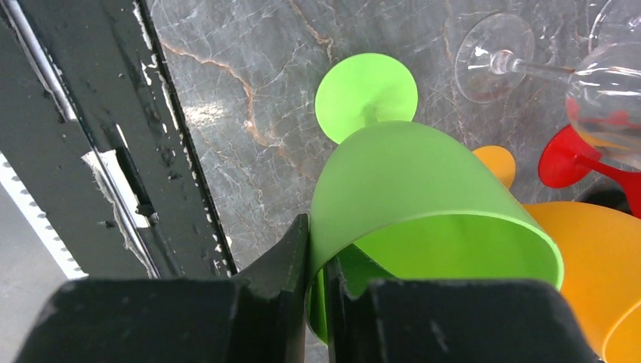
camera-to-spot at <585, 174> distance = 340 millimeters
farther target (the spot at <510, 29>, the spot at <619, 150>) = the spot at <510, 29>
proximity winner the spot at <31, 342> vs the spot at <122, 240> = the spot at <31, 342>
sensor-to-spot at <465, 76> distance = 263 millimeters
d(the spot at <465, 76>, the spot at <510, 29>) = 47 millimeters
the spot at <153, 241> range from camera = 274 millimeters
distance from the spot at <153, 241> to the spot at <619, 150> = 313 millimeters
